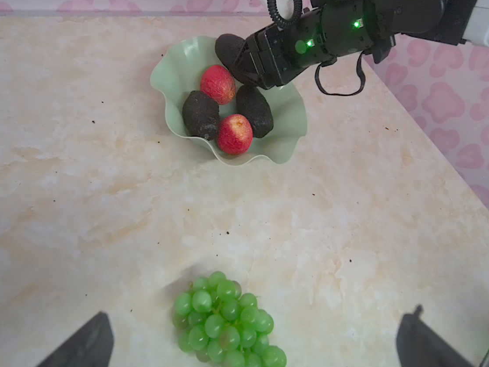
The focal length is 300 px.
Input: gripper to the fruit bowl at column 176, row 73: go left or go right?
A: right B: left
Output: B
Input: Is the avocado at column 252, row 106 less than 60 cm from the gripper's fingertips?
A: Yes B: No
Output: A
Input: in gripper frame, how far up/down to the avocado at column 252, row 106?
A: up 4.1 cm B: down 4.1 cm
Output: B
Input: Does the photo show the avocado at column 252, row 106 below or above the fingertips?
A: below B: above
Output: B
